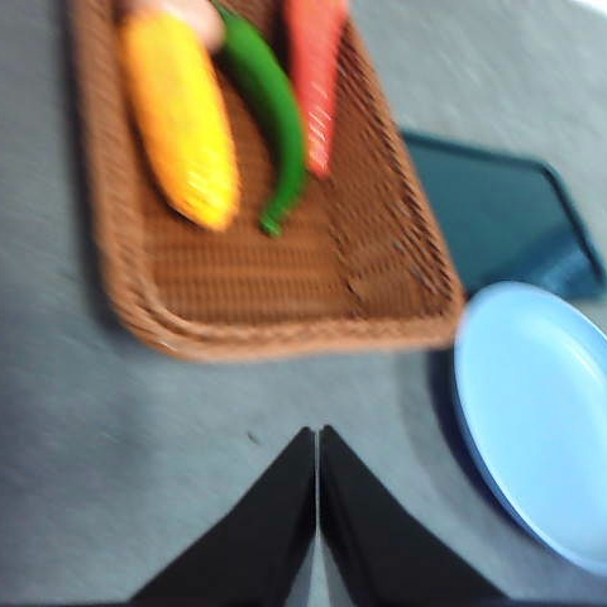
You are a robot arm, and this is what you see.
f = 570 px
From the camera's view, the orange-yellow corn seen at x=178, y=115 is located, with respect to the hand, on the left.
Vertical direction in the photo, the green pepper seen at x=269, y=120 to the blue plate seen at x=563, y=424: down.
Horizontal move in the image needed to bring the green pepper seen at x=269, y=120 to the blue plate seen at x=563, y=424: right.
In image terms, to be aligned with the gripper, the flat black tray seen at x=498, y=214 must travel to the left.
